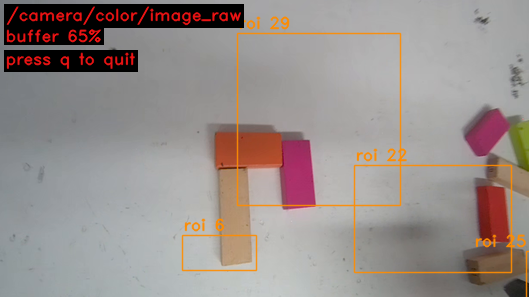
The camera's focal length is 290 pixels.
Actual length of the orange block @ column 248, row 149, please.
I'd guess 0.060 m.
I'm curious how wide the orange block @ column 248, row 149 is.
I'd say 0.030 m.
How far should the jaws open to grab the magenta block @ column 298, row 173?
It measures about 0.031 m.
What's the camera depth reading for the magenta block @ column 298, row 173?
About 0.270 m.
